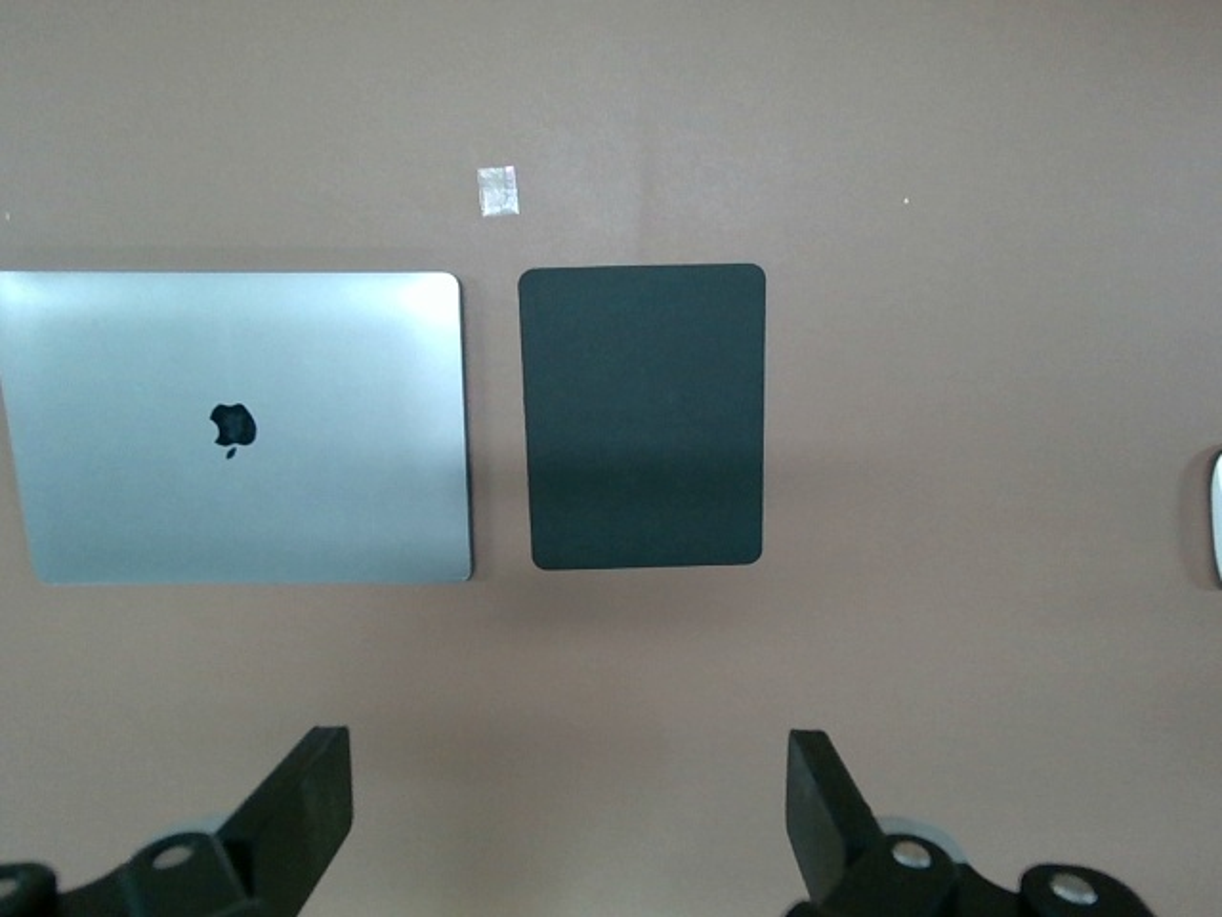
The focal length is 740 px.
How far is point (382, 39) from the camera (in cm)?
45.3
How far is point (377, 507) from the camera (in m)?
0.505
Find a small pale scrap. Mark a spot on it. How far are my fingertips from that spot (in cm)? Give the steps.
Where the fingertips would meet: at (570, 746), depth ≈ 16.4 cm
Small pale scrap: at (499, 182), depth ≈ 47.2 cm
Forward = object depth − fingertip depth = 47.2 − 16.4 = 30.8 cm
Right of the fingertips ≈ -6.5 cm
Down from the fingertips ≈ -24.4 cm
Total distance = √(forward² + right² + down²) = √(30.8² + (-6.5)² + (-24.4)²) = 39.8 cm
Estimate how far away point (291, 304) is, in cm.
47.7
